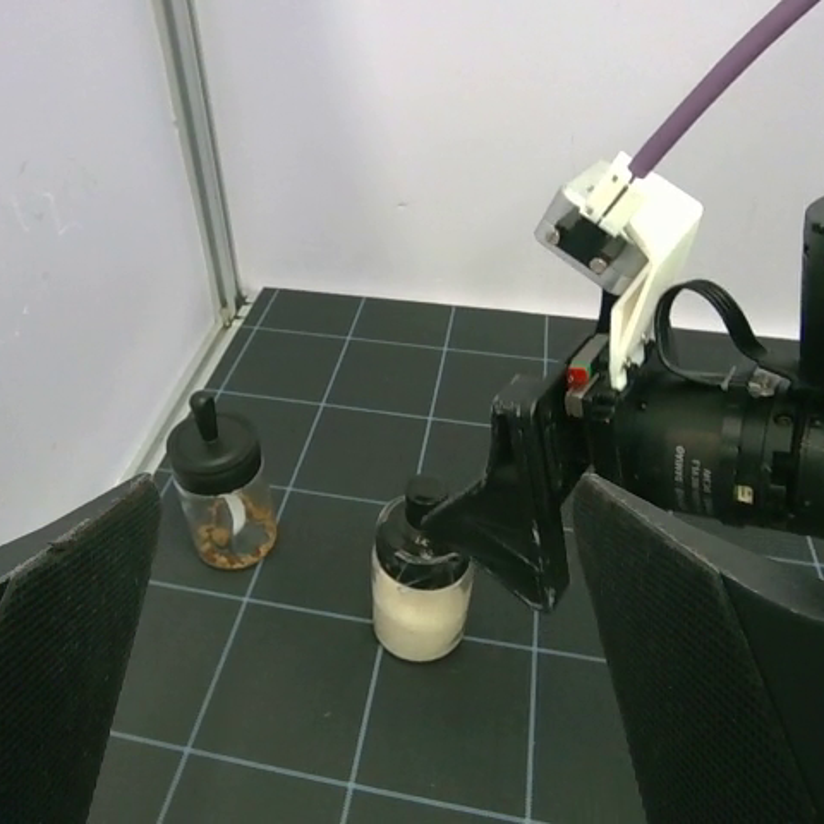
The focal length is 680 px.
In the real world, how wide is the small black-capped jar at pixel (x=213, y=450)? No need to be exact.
6 cm
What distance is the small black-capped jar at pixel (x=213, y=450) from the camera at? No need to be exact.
45 cm
